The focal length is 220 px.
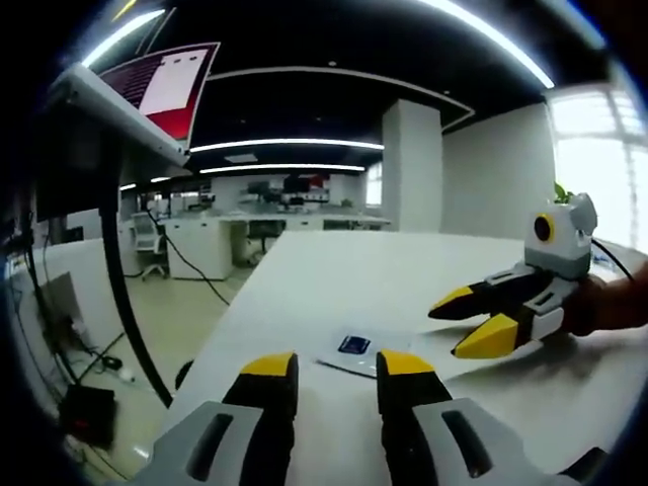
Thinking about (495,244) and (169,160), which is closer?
(169,160)

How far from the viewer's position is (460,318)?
0.170 metres

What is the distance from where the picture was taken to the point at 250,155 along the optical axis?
174.89 inches

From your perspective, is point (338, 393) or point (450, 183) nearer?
point (338, 393)

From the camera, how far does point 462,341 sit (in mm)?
116

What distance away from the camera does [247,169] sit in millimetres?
4558

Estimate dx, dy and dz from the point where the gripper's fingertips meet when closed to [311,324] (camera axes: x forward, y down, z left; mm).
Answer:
(72, 15, 19)

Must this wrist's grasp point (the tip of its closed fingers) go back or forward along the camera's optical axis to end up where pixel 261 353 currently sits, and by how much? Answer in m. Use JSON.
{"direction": "forward", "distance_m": 0.023}

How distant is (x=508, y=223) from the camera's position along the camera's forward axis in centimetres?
217.3

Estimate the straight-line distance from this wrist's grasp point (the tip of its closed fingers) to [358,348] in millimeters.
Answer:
47

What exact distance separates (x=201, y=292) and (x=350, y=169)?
416.9 centimetres

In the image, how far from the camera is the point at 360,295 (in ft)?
0.874

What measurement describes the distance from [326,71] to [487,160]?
2.592 m

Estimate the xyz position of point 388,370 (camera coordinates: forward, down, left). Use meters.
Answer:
(0.085, 0.051, -0.024)

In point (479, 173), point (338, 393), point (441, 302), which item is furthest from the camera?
point (479, 173)

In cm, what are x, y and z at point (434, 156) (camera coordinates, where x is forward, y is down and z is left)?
(254.4, -138.7, -141.2)

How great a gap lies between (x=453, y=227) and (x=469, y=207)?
55.4 cm

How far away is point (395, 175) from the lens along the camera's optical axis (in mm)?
2728

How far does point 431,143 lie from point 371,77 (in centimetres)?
123.9

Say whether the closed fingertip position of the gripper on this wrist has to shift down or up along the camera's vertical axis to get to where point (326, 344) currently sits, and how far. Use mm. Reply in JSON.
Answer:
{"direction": "down", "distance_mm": 22}

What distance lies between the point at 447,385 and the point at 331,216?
240.0 cm

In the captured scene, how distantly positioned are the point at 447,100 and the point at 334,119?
2092 millimetres

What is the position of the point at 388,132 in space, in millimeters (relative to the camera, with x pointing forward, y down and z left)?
(2816, -1880, -826)

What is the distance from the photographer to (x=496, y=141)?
213.2cm

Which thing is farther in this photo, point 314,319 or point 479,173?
point 479,173

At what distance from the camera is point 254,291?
0.870 feet

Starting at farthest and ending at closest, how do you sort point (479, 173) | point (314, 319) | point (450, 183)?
point (450, 183)
point (479, 173)
point (314, 319)
